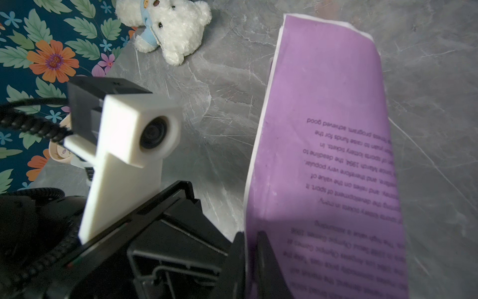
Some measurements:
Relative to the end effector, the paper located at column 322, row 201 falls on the right.
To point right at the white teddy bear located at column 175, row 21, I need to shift 160 mm to the left and 152 mm up.
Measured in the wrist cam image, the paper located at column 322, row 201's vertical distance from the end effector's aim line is 20 mm up.
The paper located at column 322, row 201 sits 93 mm from the camera.
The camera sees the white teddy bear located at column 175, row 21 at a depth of 366 mm.
